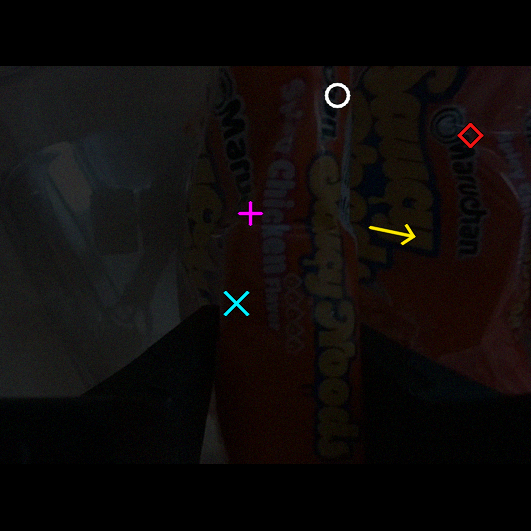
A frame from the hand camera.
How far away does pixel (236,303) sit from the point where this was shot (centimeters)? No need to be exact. 8 cm.
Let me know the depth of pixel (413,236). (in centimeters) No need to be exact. 12 cm.
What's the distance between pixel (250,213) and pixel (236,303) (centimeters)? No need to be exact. 2 cm.
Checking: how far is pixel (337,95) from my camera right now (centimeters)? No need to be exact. 8 cm.
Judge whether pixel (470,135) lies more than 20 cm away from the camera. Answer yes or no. No.
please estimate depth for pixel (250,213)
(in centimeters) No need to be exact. 7 cm.
